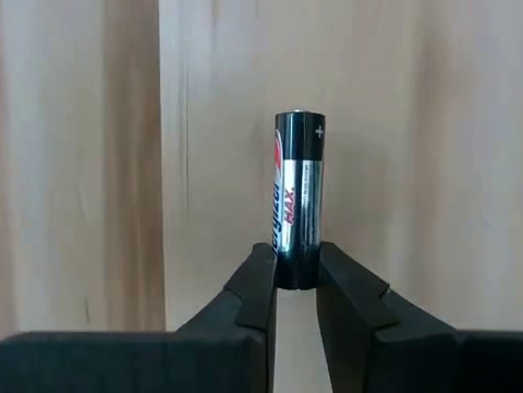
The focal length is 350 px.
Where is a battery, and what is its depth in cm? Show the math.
Pixel: (300, 124)
Endpoints: (295, 289), (300, 111)
Apparent span = √((300 - 295)² + (289 - 111)²) = 178 px
True span ≈ 4.7 cm
Depth = focal length × true span / apparent span = 350 × 4.7 / 178 = 9.2 cm
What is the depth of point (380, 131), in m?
0.128
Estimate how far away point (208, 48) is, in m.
0.112
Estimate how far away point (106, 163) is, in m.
0.109
